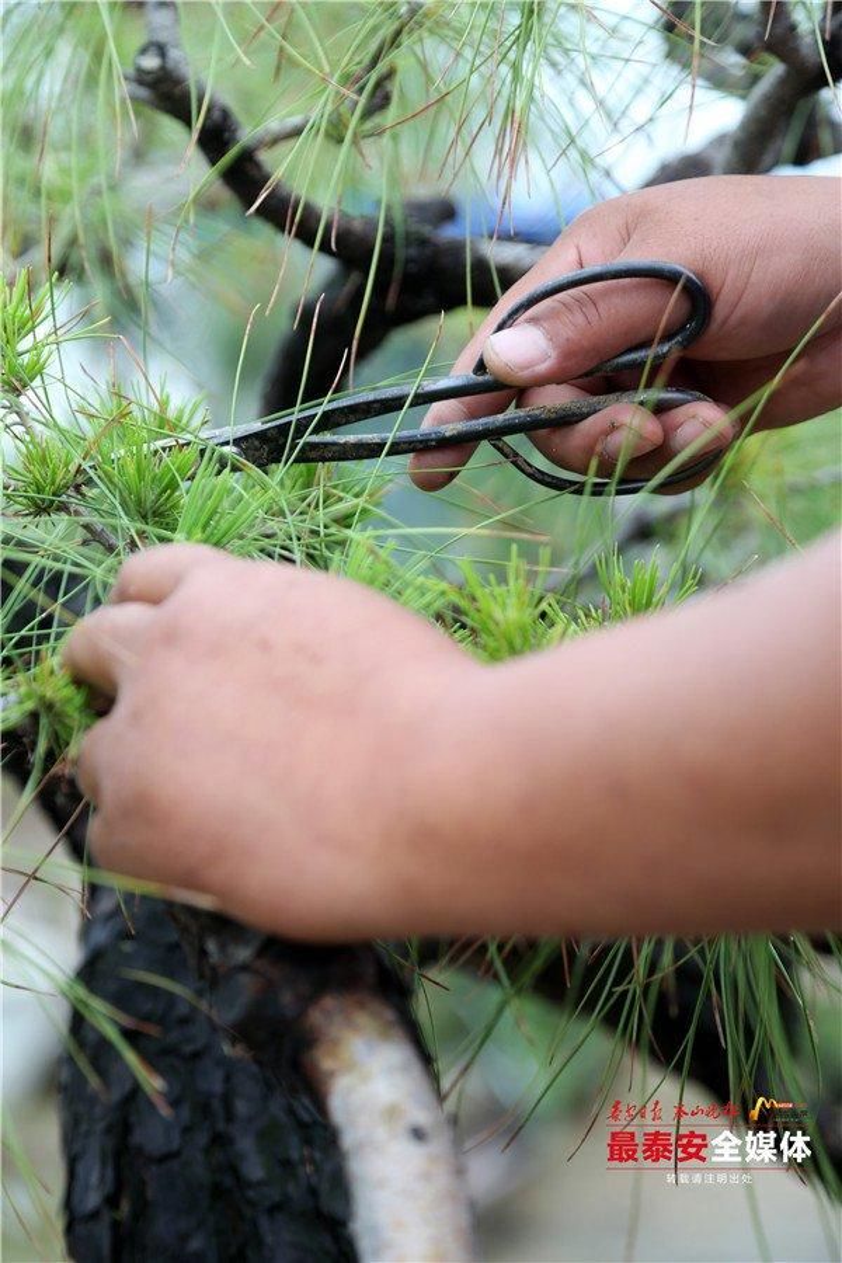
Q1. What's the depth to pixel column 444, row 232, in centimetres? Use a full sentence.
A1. Seen from the camera, pixel column 444, row 232 lies at a depth of 78cm.

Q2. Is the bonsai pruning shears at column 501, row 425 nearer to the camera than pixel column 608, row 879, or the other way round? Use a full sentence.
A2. Of pixel column 608, row 879 and the bonsai pruning shears at column 501, row 425, the shallower in depth is pixel column 608, row 879.

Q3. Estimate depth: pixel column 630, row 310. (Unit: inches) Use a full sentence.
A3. In this image, the depth of pixel column 630, row 310 is roughly 24in.

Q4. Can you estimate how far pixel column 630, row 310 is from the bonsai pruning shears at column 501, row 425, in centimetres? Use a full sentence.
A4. The straight-line distance between the bonsai pruning shears at column 501, row 425 and pixel column 630, row 310 is 6cm.

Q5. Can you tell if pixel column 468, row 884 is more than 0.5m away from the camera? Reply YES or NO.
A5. NO

